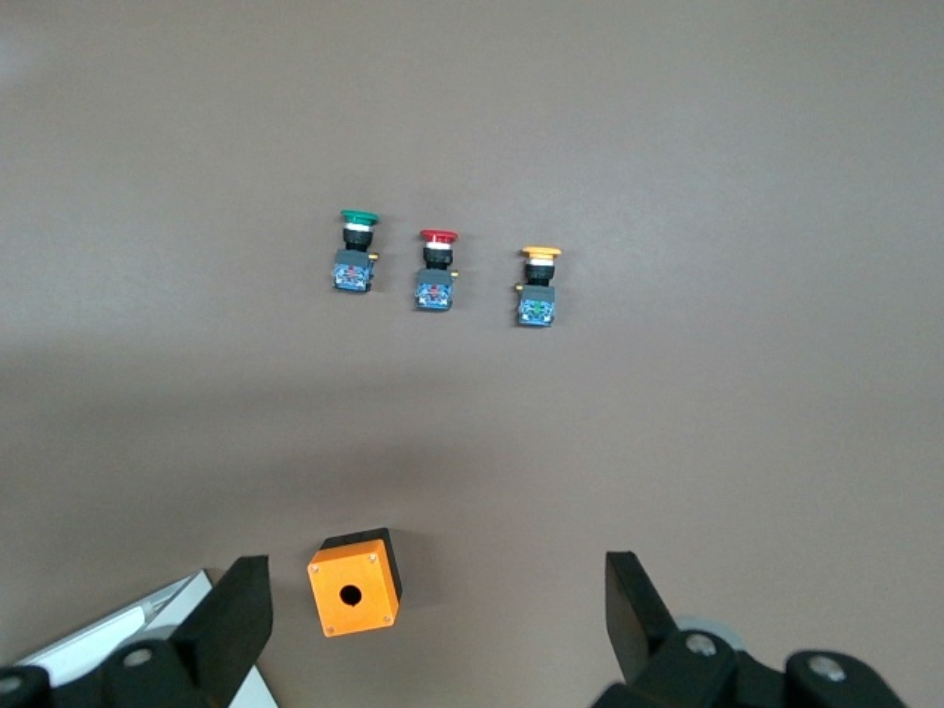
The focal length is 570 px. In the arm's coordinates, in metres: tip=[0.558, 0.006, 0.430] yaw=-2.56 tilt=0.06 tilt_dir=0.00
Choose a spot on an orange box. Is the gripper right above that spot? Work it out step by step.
Orange box: pixel (351, 571)
Going straight down, the gripper lands at: (482, 377)
Offset right in the picture ~ -0.130 m
Offset up in the picture ~ -0.184 m
Picture right, in the arm's axes = (cos(yaw), sin(yaw)) = (cos(-2.56), sin(-2.56)) = (-0.836, -0.549)
Picture up, in the arm's axes = (-sin(yaw), cos(yaw)) = (0.549, -0.836)
Move = offset right * picture right + offset up * picture up = -0.130 * (-0.836, -0.549) + (-0.184) * (0.549, -0.836) = (0.008, 0.225) m
Goal = tip + move = (0.558, 0.006) + (0.008, 0.225) = (0.566, 0.231) m
Length of the move = sqrt(0.008**2 + 0.225**2) = 0.225 m
Lined up (within 0.02 m)? 0.225 >= 0.02, so no
